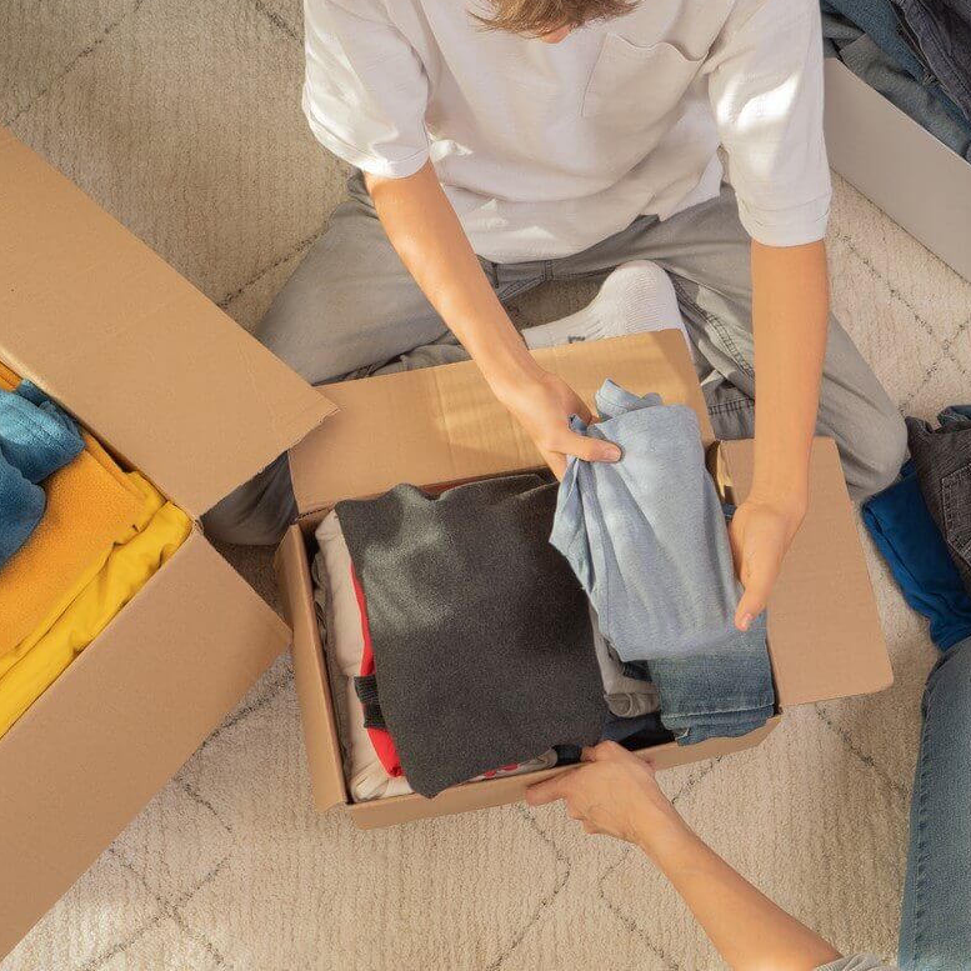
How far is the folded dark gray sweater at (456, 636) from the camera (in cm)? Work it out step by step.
Edges: (405, 484), (466, 783)
Physical size ≈ 24.9 cm
Size in the image = √((466 − 405)² + (783 − 484)²) = 305 px
Focal length ≈ 1090 px
Distance from the camera = focal length × physical size ÷ size in the image = 1090 × 24.9 ÷ 305 = 89.0 cm
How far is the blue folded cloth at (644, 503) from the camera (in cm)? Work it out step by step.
Edges: (609, 379), (667, 658)
Physical size ≈ 22.0 cm
Size in the image = √((667 − 609)² + (658 − 379)²) = 285 px
Distance from the camera = focal length × physical size ÷ size in the image = 1090 × 22.0 ÷ 285 = 84.1 cm
